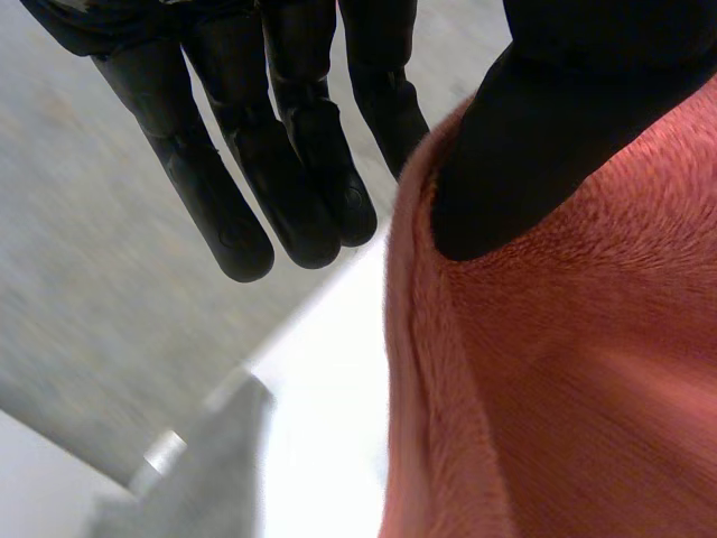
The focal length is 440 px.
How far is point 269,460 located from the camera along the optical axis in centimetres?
41.1

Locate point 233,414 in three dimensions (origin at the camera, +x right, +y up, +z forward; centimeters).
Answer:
(-13.3, -14.9, 46.2)

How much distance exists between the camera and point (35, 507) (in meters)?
0.475

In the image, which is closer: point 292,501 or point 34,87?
point 292,501

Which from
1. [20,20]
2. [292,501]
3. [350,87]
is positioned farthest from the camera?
[350,87]

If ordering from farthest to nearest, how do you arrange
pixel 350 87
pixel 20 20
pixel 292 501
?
pixel 350 87
pixel 20 20
pixel 292 501

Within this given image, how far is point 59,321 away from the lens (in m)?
0.566

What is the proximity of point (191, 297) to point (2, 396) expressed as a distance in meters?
0.258

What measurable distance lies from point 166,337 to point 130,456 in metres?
0.180

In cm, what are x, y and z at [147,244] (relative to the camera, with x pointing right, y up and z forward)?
(-28.5, 3.7, 58.8)

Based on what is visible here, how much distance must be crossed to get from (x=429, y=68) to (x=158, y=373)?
610 millimetres

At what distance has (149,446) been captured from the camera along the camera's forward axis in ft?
2.063

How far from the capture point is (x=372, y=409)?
1.191 ft

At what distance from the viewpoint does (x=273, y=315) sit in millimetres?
661

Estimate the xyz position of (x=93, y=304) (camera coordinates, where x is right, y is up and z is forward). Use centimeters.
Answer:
(-35.1, -4.2, 57.6)

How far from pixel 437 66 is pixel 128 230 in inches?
20.35

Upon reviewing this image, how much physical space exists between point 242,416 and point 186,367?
0.703ft

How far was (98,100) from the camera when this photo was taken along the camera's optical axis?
543mm

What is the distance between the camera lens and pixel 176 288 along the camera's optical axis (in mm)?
609

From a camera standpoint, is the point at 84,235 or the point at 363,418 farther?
the point at 84,235

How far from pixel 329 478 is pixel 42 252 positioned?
1.539 ft

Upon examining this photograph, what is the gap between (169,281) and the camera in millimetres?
604

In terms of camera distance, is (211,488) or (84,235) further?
(84,235)
